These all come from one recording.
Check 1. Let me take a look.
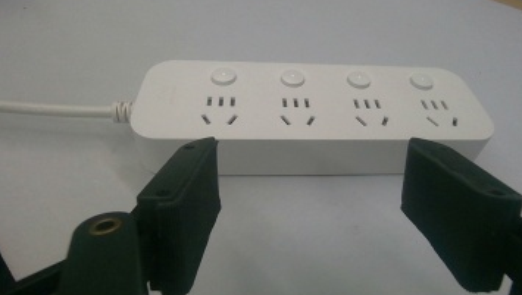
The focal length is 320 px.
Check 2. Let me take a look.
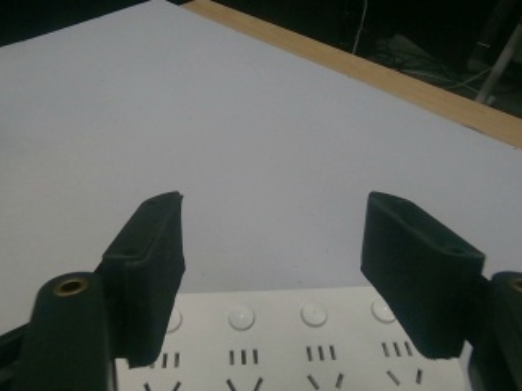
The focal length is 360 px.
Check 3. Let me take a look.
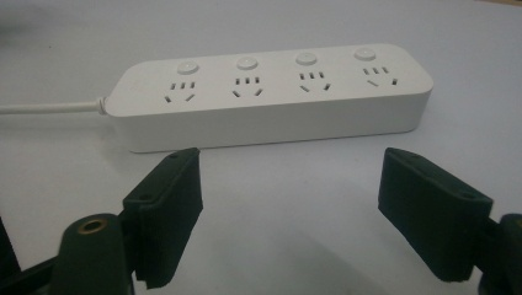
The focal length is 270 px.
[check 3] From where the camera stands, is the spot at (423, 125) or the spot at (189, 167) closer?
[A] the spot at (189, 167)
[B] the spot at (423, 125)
[A] the spot at (189, 167)
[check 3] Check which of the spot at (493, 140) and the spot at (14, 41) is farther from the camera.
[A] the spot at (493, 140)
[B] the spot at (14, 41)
[B] the spot at (14, 41)
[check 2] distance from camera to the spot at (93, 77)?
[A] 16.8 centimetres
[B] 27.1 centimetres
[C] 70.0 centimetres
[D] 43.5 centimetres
[D] 43.5 centimetres
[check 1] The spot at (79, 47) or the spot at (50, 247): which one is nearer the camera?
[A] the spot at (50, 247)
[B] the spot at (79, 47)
[A] the spot at (50, 247)
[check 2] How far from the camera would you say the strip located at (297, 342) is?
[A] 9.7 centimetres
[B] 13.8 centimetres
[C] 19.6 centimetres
[C] 19.6 centimetres
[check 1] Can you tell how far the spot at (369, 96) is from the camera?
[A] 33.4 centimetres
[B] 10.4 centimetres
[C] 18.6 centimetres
[C] 18.6 centimetres
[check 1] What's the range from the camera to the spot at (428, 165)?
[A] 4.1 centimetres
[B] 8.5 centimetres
[B] 8.5 centimetres
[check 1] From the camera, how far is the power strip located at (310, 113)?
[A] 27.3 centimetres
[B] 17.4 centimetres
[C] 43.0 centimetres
[B] 17.4 centimetres
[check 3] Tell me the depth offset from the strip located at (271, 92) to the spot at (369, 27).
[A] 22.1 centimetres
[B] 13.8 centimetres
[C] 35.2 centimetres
[B] 13.8 centimetres
